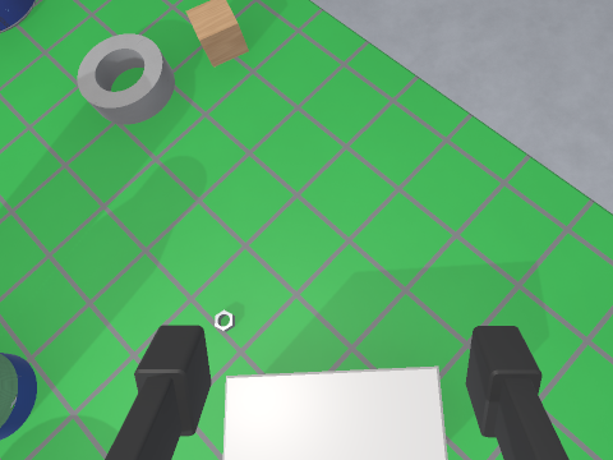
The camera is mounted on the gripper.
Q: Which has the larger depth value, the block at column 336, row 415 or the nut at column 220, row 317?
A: the nut
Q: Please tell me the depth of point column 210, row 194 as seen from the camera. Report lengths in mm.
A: 307 mm
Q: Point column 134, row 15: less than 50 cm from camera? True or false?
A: true
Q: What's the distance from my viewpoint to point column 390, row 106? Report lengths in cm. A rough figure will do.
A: 31 cm
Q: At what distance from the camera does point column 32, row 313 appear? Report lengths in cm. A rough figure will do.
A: 30 cm
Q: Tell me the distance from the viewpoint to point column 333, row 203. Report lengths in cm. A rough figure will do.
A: 29 cm
